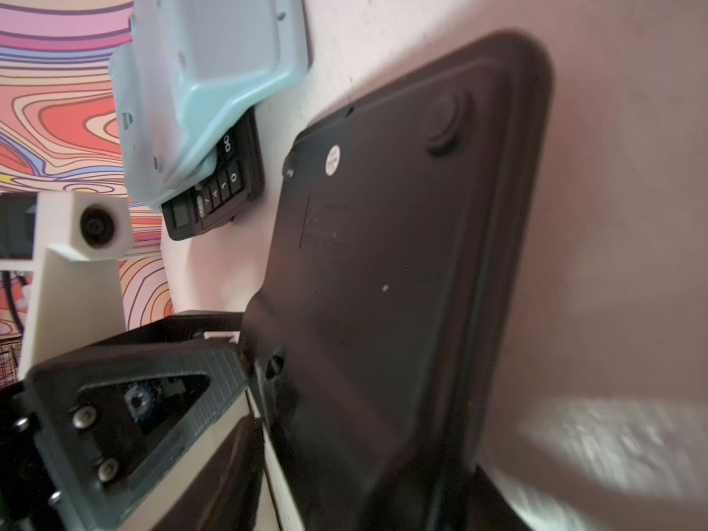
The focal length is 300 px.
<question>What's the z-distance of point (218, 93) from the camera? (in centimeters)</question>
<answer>13.4 centimeters</answer>
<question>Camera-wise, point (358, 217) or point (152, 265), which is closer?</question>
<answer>point (358, 217)</answer>
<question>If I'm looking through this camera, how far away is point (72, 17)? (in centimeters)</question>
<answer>31.7 centimeters</answer>
